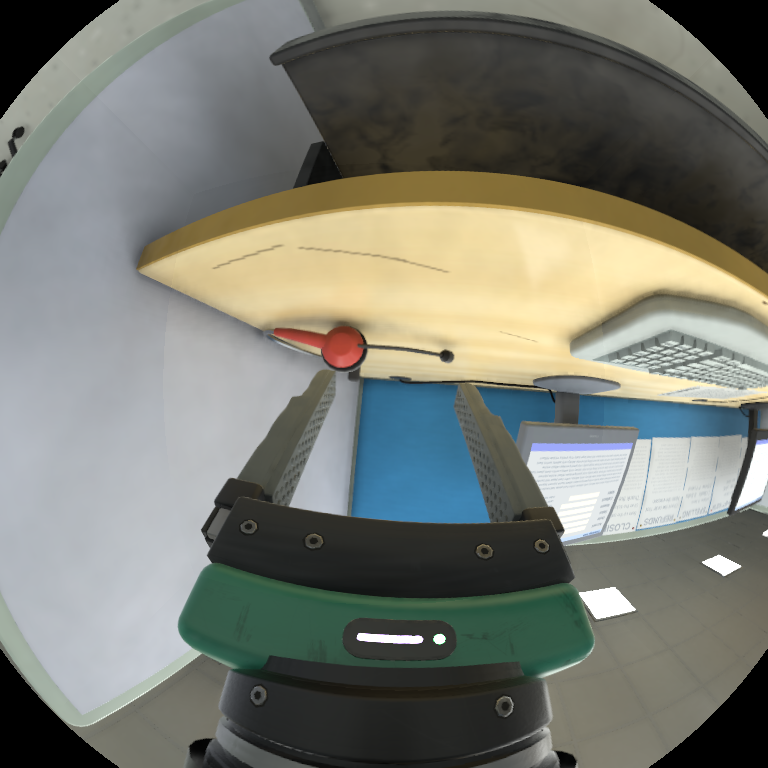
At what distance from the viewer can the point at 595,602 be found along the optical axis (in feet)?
5.68

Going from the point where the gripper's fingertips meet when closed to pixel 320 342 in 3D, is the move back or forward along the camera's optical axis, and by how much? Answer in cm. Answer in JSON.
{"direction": "forward", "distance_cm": 11.6}

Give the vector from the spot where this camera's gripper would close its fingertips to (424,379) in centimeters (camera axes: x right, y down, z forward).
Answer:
(9.6, -1.4, 54.3)

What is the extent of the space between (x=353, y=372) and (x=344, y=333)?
15.1cm

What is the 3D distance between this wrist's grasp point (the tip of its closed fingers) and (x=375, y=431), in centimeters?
61.4

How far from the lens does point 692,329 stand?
0.11m

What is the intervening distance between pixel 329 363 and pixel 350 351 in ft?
0.10

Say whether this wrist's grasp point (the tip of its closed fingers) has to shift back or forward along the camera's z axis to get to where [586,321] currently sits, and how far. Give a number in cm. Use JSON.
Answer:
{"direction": "forward", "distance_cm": 2.4}

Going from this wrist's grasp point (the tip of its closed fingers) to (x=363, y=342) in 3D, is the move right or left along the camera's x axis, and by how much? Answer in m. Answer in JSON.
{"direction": "left", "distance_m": 0.029}

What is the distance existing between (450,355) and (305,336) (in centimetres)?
16.8

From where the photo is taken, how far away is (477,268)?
5.94 inches

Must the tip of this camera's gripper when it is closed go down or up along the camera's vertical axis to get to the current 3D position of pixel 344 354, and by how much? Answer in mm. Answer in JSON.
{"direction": "up", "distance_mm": 32}

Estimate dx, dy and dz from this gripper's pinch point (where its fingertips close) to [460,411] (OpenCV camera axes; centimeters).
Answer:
(3.6, 1.2, -1.5)

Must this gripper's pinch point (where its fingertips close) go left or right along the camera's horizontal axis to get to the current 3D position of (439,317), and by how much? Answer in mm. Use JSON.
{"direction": "right", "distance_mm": 43}

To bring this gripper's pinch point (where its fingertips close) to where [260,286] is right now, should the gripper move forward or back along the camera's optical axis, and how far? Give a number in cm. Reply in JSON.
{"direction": "forward", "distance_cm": 3.5}

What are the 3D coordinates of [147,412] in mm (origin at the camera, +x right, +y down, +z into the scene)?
(-213, 26, 189)

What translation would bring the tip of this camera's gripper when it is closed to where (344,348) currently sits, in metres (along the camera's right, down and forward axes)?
(-0.047, -0.038, 0.109)

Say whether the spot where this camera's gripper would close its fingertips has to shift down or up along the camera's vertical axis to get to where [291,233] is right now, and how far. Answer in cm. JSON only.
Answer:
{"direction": "up", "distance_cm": 8.4}

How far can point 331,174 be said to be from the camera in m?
0.19

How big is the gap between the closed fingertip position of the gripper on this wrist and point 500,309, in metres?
0.11
